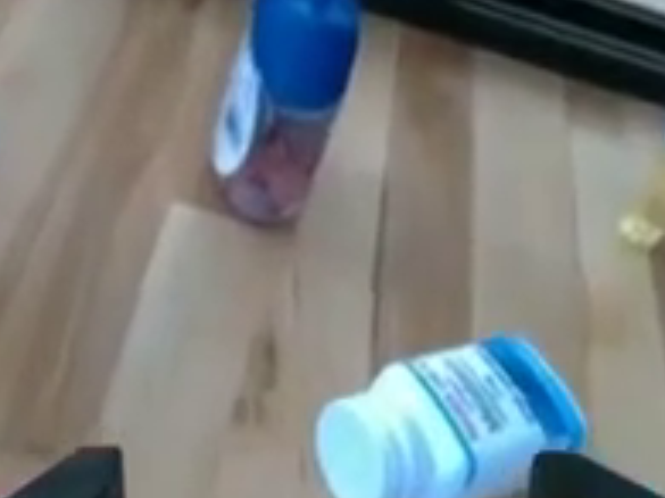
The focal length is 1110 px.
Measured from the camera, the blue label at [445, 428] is three hundred sixty-four millimetres away.
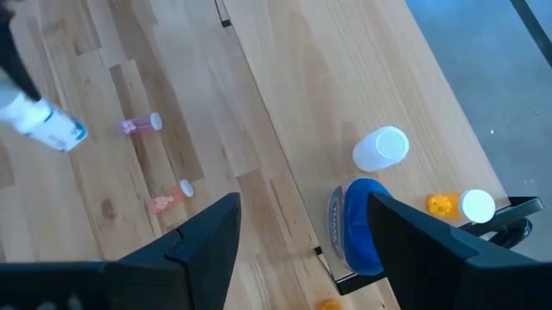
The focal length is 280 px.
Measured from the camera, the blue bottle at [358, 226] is one hundred ninety-three millimetres away.
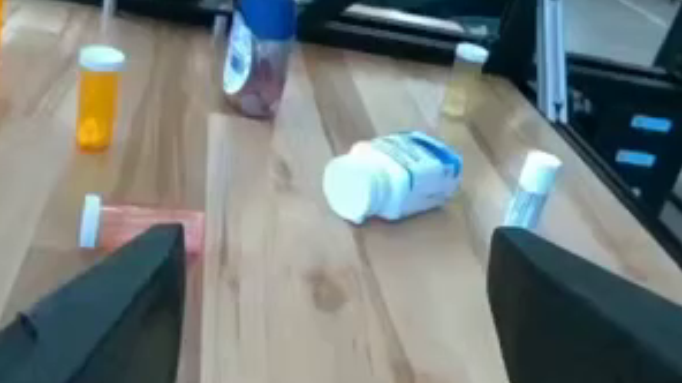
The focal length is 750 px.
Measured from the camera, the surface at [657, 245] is five hundred forty-one millimetres away.
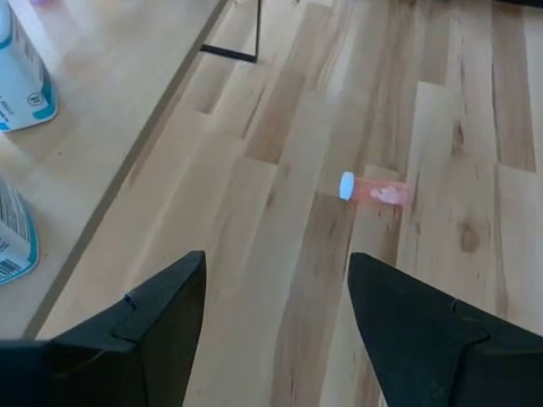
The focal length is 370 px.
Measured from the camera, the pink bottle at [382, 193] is three hundred eighty millimetres away.
